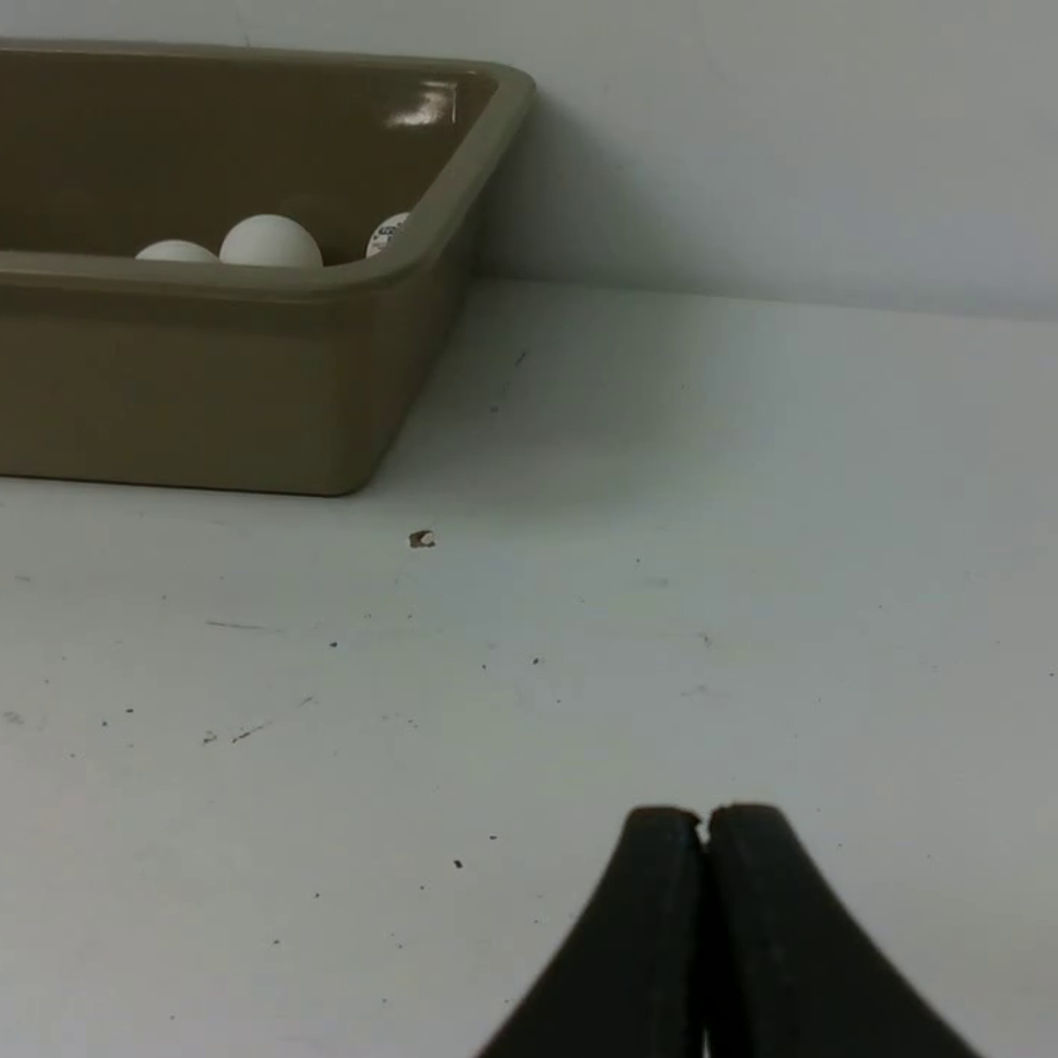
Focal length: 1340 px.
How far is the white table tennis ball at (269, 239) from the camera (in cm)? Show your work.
Actual size: about 3.5 cm
Opposite edges: (224, 237), (317, 243)
Apparent size = sqrt((317 - 224)^2 + (243 - 237)^2) = 93 px
Distance = focal length * actual size / apparent size = 1340 * 3.5 / 93 = 50.4 cm
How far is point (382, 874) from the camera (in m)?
0.319
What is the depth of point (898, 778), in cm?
34.6
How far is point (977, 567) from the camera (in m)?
0.424
